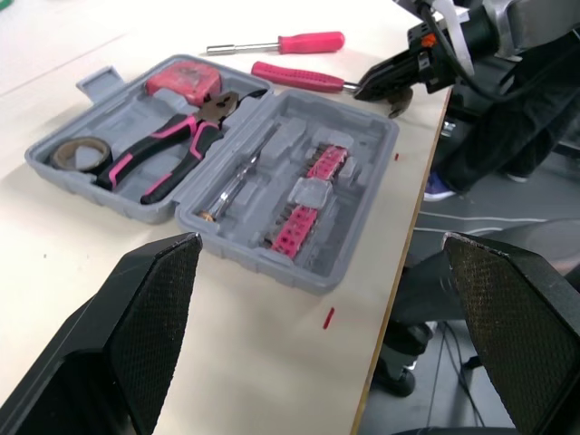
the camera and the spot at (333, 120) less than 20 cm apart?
No
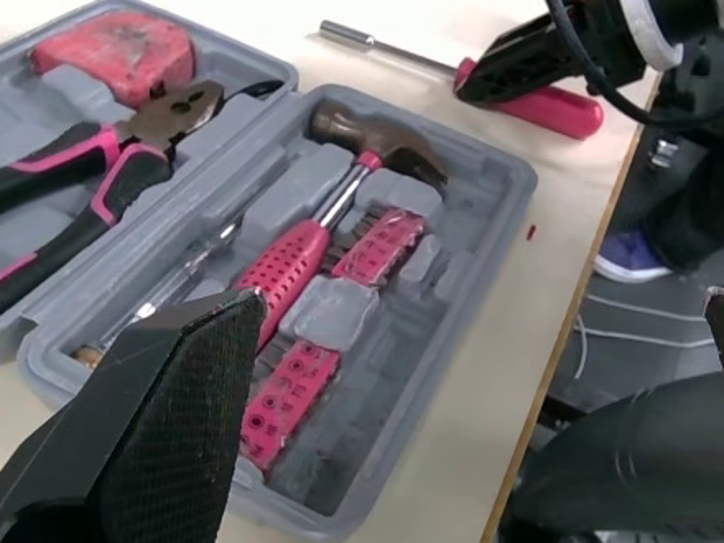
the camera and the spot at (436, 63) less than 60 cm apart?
Yes
